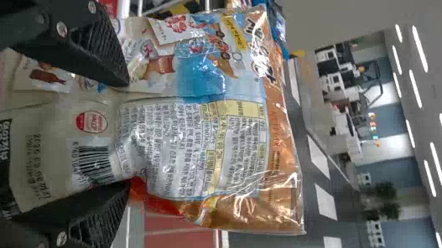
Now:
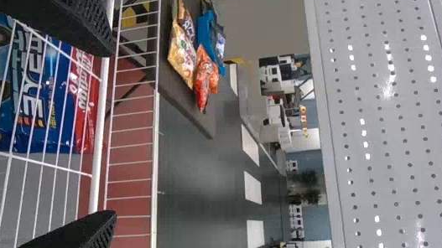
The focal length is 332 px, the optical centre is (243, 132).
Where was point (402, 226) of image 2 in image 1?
out of view
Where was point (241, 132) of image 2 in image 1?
[307, 144]
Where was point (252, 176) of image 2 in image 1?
[325, 190]
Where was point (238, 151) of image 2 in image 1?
[307, 163]
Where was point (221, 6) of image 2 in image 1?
out of view
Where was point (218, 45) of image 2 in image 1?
[278, 25]
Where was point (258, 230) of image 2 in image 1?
out of view
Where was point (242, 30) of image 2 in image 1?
[302, 15]
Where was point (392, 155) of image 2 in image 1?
out of view
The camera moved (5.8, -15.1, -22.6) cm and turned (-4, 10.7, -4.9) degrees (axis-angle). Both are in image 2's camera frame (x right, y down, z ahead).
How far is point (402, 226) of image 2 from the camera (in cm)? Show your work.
Match in image 1: out of view, so can't triangulate
Estimated depth ≈ 39.7 cm
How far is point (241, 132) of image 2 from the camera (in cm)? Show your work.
Match in image 1: (307, 144)
Lens distortion: small
Without the rotation = (307, 144) rotated by (4, -10.7, 4.9) degrees = (244, 123)
Parallax in y = 123 − 132 = -9 px, too small to triangulate
Estimated depth ≈ 585.1 cm
